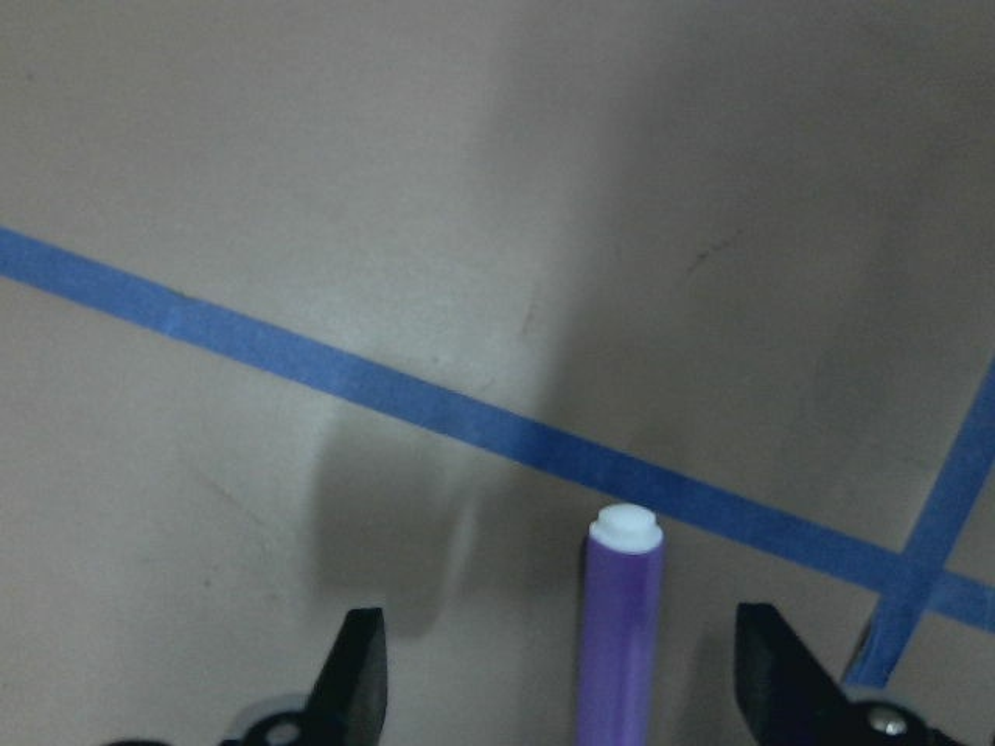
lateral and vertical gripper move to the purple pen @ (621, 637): 14 millimeters to the right / 0 millimeters down
